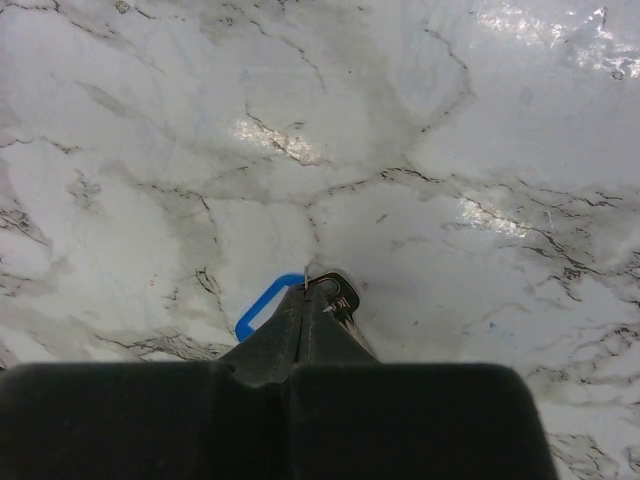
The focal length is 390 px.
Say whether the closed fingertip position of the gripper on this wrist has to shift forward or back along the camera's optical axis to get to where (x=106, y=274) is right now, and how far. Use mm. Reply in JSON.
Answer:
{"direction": "forward", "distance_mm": 28}

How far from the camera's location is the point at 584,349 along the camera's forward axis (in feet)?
0.47

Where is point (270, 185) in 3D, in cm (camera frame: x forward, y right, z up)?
(14.0, -1.9, 2.0)

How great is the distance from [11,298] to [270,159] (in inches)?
6.53

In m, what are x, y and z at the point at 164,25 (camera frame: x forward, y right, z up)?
(0.123, -0.050, 0.069)

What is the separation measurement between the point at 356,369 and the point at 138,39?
13.6 centimetres

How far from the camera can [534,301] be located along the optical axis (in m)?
0.14

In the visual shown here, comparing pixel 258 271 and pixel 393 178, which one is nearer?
pixel 393 178

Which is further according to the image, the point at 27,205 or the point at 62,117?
the point at 27,205

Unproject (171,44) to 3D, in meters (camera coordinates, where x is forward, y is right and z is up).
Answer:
(0.125, -0.049, 0.064)

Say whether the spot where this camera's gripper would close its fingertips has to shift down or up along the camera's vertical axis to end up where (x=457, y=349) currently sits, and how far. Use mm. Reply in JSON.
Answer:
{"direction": "down", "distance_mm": 23}

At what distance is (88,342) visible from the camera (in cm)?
20.2

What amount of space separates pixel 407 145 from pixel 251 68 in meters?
0.06

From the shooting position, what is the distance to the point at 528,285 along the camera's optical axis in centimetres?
13.6

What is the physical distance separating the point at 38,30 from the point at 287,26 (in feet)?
0.29

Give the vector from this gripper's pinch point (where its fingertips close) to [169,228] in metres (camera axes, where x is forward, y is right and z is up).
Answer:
(0.009, -0.056, 0.025)

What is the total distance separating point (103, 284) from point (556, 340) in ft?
0.63

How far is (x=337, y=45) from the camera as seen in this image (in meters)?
0.12

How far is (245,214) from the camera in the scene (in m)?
0.15

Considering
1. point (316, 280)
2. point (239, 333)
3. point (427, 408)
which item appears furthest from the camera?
point (239, 333)

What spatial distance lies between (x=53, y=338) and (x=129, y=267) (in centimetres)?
7.9

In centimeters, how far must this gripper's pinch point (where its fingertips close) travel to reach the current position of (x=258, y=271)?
2.3

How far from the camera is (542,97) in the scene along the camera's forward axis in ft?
0.36

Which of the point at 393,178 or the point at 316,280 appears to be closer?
the point at 393,178

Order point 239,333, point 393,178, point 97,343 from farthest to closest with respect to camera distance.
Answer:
point 97,343 → point 239,333 → point 393,178

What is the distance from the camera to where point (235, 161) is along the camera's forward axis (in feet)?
0.46

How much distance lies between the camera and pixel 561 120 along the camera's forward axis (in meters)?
0.11
